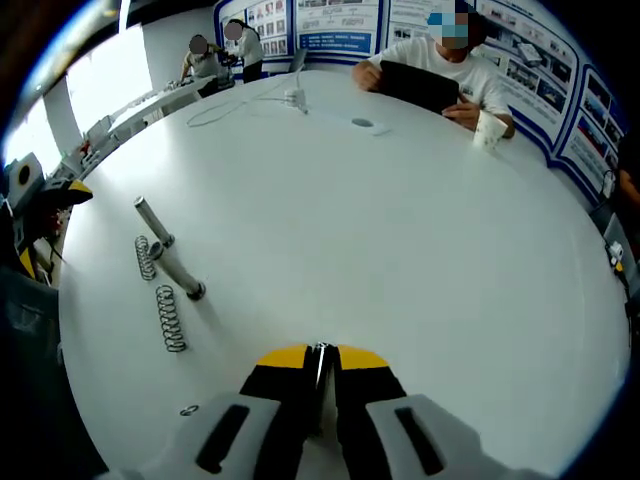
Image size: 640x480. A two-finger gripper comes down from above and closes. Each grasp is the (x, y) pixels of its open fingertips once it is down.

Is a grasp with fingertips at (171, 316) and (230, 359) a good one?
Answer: No

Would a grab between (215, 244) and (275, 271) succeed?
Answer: No

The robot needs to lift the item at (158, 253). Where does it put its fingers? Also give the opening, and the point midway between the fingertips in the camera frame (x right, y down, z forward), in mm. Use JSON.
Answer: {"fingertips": [[178, 290], [180, 259]], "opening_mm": 24, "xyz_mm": [-98, 19, 118]}

